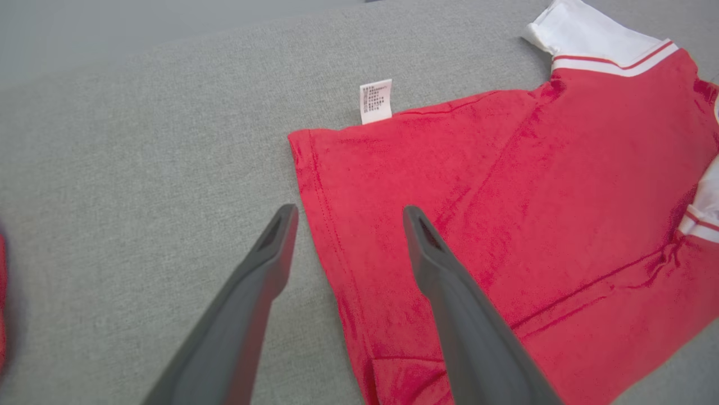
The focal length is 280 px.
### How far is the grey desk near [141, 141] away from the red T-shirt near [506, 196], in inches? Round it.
I'd say 12 in.

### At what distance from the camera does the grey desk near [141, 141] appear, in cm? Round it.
About 22 cm.

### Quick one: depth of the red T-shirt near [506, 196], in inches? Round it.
It's roughly 8 in from the lens.

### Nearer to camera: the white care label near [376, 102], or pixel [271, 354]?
Pixel [271, 354] is the nearer one.

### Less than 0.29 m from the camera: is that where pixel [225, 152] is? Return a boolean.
True

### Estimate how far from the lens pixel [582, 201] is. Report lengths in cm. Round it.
I'd estimate 21 cm.

